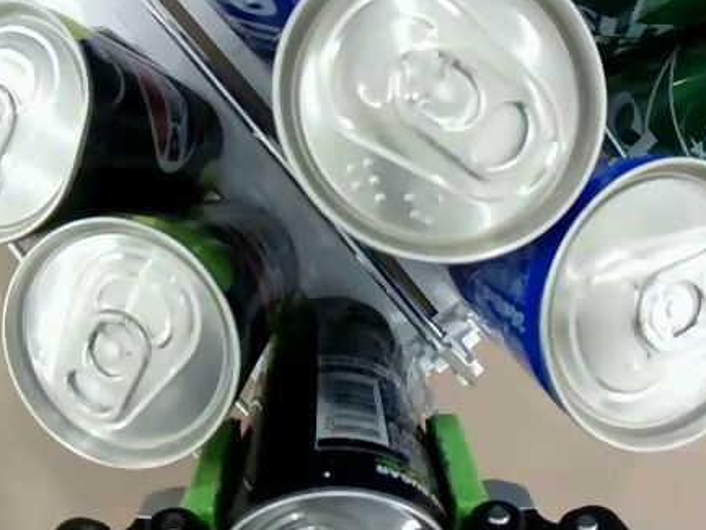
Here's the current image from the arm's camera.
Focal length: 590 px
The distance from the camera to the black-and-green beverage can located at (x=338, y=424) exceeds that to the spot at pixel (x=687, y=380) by 3 centimeters.
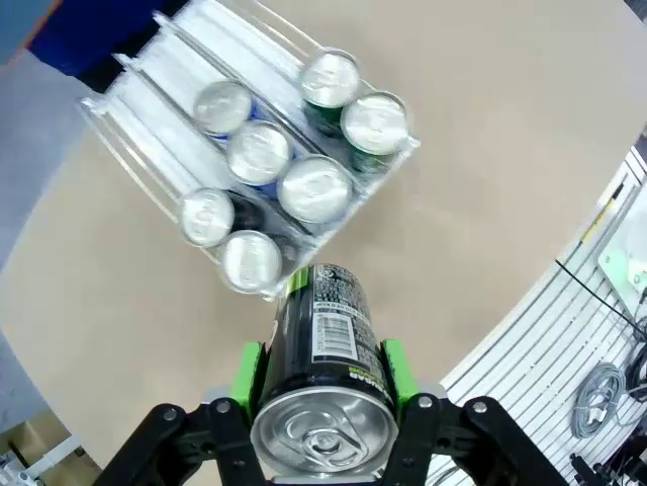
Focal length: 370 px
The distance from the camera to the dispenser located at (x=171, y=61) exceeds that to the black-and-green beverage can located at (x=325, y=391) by 32 centimeters.
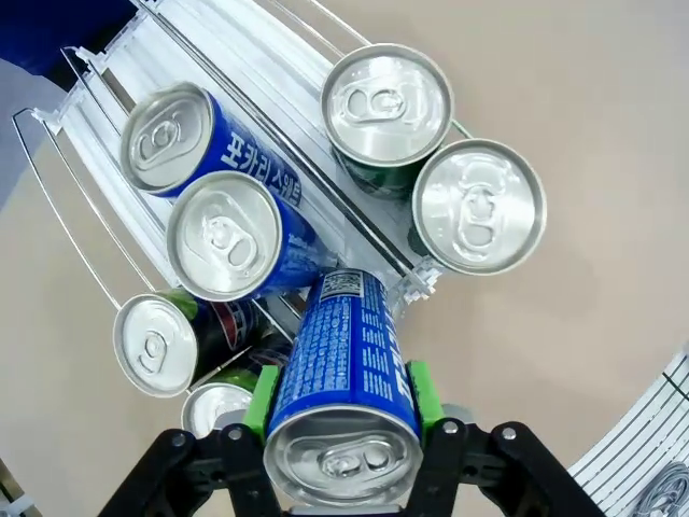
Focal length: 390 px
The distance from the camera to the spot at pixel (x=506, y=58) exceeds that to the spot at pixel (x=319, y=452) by 16 centimeters.
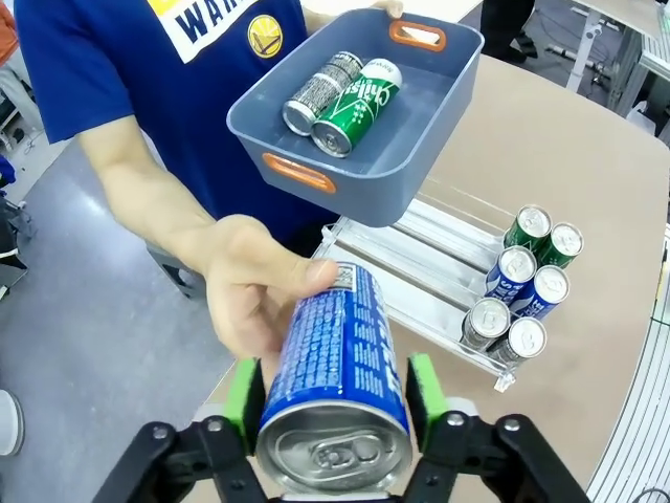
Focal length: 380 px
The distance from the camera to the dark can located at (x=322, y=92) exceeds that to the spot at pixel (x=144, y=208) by 6 centimeters.
